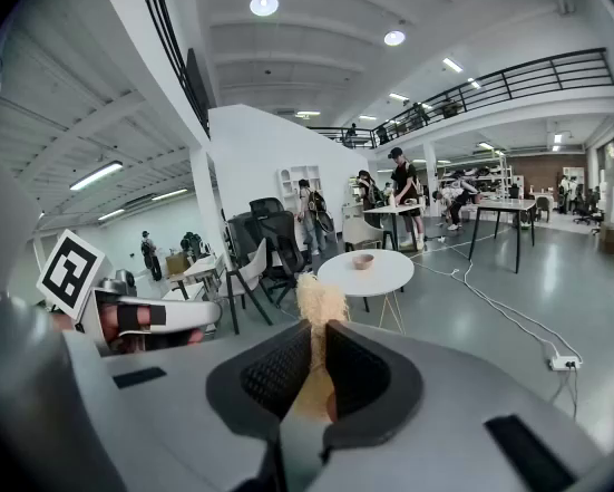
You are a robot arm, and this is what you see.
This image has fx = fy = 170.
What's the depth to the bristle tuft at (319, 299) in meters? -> I'd estimate 0.11 meters.
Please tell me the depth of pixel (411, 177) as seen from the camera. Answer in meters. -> 2.07 meters or so.
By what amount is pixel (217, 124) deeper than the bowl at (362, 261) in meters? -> Around 2.20 meters deeper.
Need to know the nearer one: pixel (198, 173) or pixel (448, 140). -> Pixel (198, 173) is nearer.
